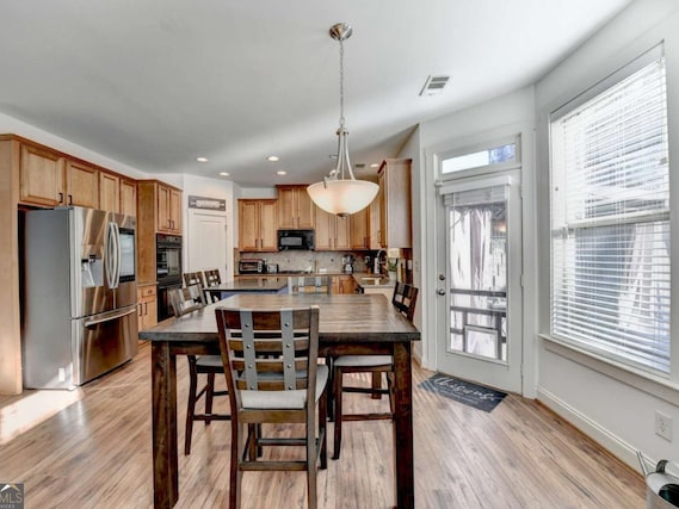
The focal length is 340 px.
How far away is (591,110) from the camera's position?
7.60ft

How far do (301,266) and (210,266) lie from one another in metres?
1.79

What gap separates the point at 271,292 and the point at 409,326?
252cm

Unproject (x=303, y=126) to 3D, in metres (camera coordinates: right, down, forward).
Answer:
(-0.39, -1.36, 3.57)

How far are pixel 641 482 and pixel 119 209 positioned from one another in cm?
536

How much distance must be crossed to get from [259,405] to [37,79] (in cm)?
292

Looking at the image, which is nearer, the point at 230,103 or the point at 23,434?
the point at 23,434

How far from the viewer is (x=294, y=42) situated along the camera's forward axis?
213 cm

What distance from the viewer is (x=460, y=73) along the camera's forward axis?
2571 mm

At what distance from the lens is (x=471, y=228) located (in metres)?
3.22

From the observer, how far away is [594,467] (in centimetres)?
196

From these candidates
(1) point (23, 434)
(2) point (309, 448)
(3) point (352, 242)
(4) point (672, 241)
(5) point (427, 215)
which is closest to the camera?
(2) point (309, 448)

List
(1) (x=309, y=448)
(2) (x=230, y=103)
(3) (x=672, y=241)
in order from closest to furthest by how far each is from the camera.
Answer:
(1) (x=309, y=448), (3) (x=672, y=241), (2) (x=230, y=103)

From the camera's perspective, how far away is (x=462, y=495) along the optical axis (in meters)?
1.73

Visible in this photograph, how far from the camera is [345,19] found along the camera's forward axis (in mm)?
1931

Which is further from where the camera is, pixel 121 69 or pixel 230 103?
pixel 230 103

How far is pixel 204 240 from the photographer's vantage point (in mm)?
5607

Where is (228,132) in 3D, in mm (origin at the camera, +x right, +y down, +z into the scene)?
(-1237, -1353, 3688)

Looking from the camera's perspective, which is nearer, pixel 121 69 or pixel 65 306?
pixel 121 69

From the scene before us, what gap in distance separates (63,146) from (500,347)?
512 centimetres

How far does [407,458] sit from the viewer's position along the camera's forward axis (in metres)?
1.59

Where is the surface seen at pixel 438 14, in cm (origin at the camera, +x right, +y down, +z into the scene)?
(56, -136, 192)

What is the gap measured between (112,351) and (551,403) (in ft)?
13.5
